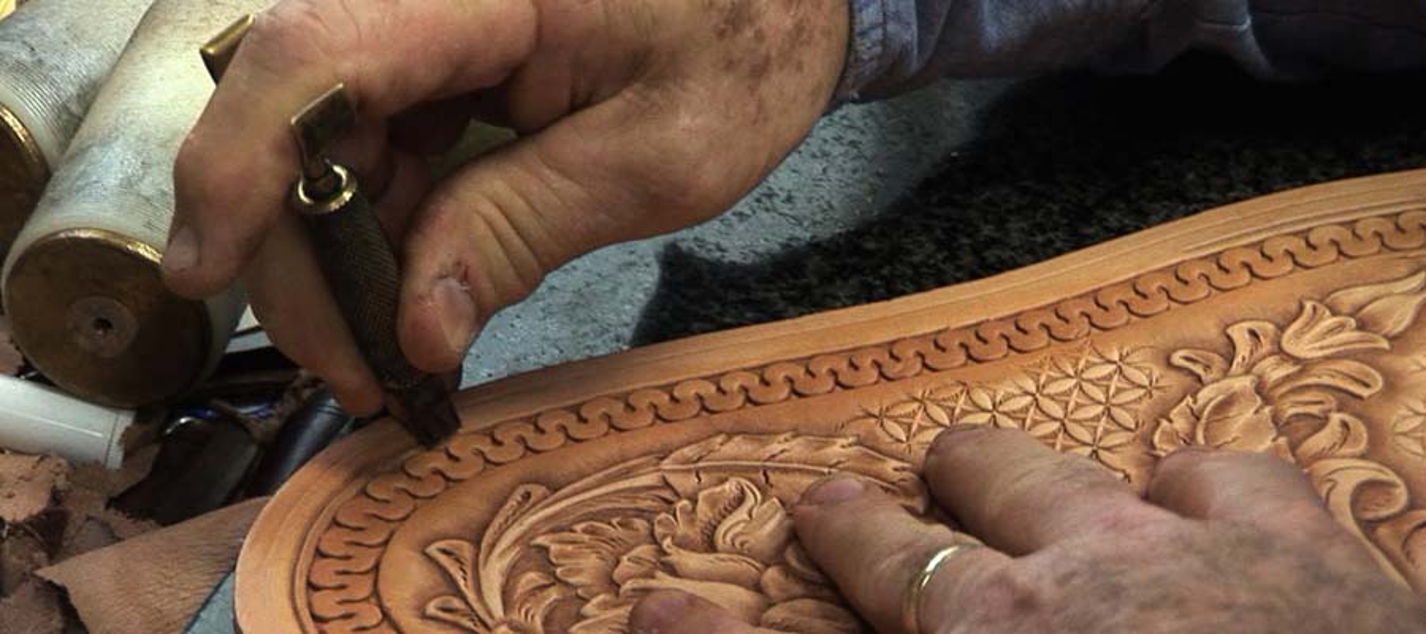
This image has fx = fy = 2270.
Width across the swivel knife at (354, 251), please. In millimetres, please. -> 16
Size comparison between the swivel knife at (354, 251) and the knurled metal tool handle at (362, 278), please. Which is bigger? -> swivel knife
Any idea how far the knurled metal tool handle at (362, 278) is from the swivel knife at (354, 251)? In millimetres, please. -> 9
